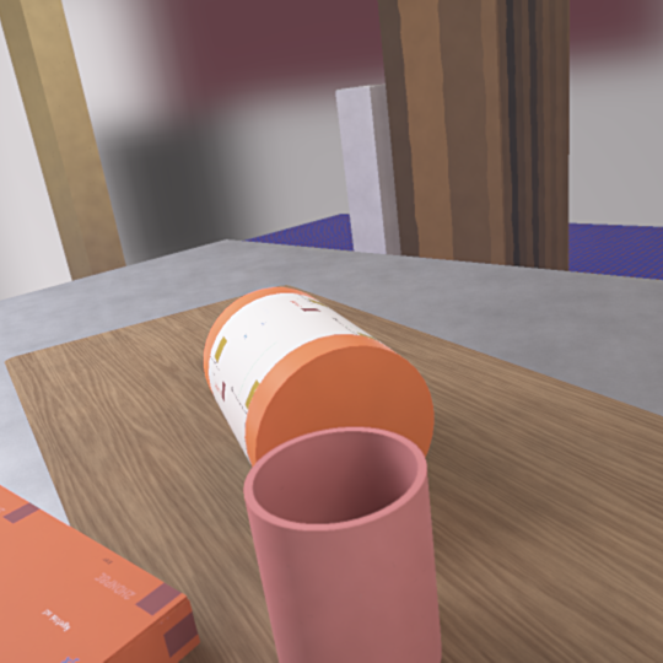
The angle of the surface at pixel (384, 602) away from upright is 0 deg.
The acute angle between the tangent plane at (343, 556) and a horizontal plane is 90 deg.
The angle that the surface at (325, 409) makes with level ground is 90 deg.
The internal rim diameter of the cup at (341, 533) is 1.7 inches.
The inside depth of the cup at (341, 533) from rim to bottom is 2.2 inches.
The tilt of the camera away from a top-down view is 71 deg.
